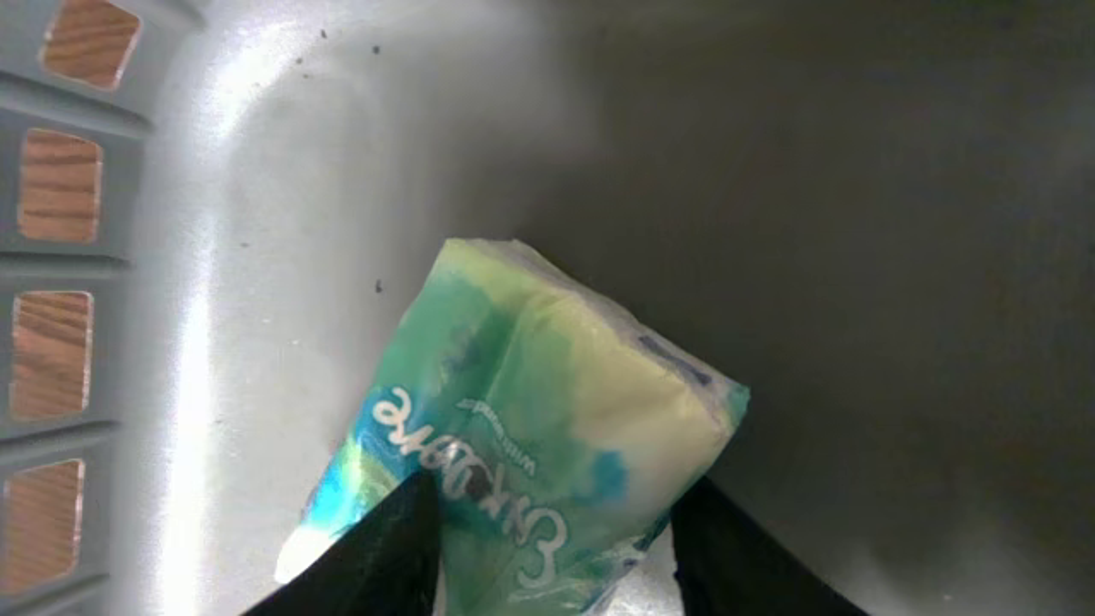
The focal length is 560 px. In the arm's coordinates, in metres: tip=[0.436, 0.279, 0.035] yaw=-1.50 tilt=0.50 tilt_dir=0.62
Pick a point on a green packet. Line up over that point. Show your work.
Green packet: at (548, 411)
Where the gripper would land: (545, 505)
Gap right in the picture ≈ 0.006 m
Gap up in the picture ≈ 0.021 m
Picture right, in the arm's axes = (cos(yaw), sin(yaw)) = (cos(-1.50), sin(-1.50)) = (0.071, -0.997)
Picture up, in the arm's axes = (-sin(yaw), cos(yaw)) = (0.997, 0.071)
Move = gap right × picture right + gap up × picture up = 0.006 × (0.071, -0.997) + 0.021 × (0.997, 0.071) = (0.021, -0.004) m
Goal = tip + move = (0.436, 0.279) + (0.021, -0.004) = (0.457, 0.275) m
Length of the move = √(0.021² + (-0.004)²) = 0.021 m
Lined up to begin with (within 0.02 m)? 0.021 ≥ 0.02, so no
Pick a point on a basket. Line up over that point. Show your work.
Basket: at (257, 204)
Where the gripper would land: (545, 505)
Gap right in the picture ≈ -0.066 m
Gap up in the picture ≈ 0.055 m
Picture right, in the arm's axes = (cos(yaw), sin(yaw)) = (cos(-1.50), sin(-1.50)) = (0.071, -0.997)
Picture up, in the arm's axes = (-sin(yaw), cos(yaw)) = (0.997, 0.071)
Move = gap right × picture right + gap up × picture up = -0.066 × (0.071, -0.997) + 0.055 × (0.997, 0.071) = (0.050, 0.070) m
Goal = tip + move = (0.436, 0.279) + (0.050, 0.070) = (0.486, 0.349) m
Length of the move = √(0.050² + 0.070²) = 0.086 m
Lined up to begin with (within 0.02 m)? 0.086 ≥ 0.02, so no
